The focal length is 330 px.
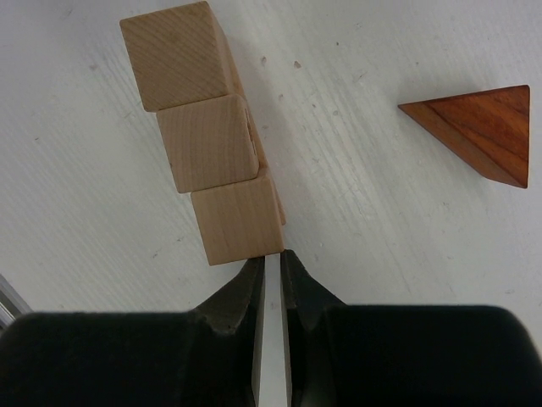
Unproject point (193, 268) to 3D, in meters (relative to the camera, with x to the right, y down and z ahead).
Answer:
(-0.044, 0.031, 0.173)

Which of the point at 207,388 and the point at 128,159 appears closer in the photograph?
the point at 207,388

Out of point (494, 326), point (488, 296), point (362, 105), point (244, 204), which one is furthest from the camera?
point (488, 296)

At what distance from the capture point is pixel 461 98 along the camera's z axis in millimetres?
128

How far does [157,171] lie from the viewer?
160 mm

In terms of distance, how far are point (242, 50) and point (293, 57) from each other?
0.075 ft

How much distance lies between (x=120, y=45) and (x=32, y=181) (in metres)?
0.079

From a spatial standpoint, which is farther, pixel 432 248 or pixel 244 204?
pixel 432 248

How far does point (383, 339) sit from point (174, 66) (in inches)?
4.09

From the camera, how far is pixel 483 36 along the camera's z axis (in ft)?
0.485

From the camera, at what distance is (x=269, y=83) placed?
0.151m

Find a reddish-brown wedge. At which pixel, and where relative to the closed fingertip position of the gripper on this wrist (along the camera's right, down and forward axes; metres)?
[476,127], offset (0.080, -0.050, -0.019)

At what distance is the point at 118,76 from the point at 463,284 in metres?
0.201

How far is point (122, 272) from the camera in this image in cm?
17.3

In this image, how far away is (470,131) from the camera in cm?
13.1

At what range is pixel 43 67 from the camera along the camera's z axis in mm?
148

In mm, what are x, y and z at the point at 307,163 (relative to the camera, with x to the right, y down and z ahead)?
(14, -22, 160)

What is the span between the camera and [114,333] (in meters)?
0.033
